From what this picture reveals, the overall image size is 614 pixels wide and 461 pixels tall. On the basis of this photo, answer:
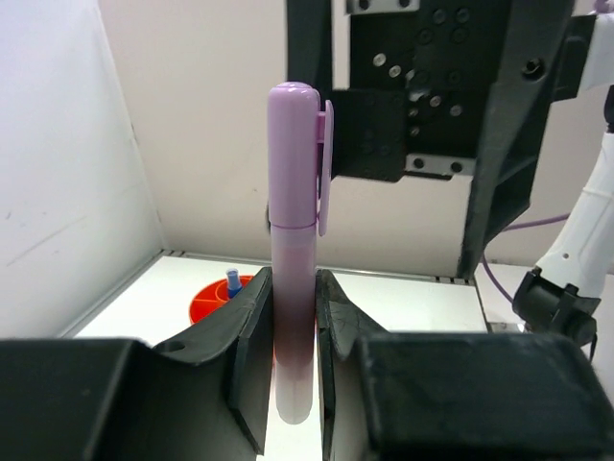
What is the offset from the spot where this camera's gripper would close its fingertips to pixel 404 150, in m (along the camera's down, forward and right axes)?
(-0.061, 0.048, 0.056)

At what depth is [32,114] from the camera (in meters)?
0.620

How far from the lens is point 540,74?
5.33 inches

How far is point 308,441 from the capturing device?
462 millimetres

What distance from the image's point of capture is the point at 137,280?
78.9 cm

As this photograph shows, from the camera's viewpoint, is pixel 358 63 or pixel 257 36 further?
pixel 257 36

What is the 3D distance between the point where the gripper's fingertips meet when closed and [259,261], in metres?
0.772

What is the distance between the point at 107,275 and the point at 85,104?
13.84 inches

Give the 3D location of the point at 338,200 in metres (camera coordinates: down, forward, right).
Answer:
(-0.078, 0.837, 0.063)

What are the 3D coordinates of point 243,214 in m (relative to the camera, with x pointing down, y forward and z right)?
(-0.049, 0.903, -0.160)

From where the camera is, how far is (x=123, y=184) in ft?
2.738

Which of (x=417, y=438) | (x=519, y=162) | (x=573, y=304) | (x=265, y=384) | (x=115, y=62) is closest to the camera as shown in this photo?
(x=417, y=438)

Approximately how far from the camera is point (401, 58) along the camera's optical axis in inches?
7.30

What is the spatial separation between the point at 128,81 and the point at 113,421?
921 mm

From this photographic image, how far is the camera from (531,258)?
2.628ft

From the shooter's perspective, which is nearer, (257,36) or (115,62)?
(257,36)

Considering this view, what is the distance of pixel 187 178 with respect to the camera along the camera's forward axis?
88.6cm

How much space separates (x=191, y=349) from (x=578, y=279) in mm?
498

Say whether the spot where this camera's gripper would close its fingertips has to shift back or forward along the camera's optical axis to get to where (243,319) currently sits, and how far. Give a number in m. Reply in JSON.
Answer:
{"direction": "back", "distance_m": 0.057}

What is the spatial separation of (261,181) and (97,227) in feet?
1.169

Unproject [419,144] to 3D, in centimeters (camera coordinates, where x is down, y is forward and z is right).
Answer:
(-4.9, 20.1, 5.9)

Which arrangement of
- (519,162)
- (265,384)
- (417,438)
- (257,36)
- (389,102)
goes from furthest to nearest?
(257,36) → (389,102) → (519,162) → (265,384) → (417,438)

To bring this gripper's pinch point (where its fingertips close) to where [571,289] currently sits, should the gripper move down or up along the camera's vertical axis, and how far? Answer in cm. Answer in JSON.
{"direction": "down", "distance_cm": 4.8}

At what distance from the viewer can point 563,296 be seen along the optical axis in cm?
44.3

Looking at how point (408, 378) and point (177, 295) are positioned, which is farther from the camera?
point (177, 295)

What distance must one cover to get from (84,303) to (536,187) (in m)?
0.926

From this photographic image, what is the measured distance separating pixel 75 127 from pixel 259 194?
1.259 ft
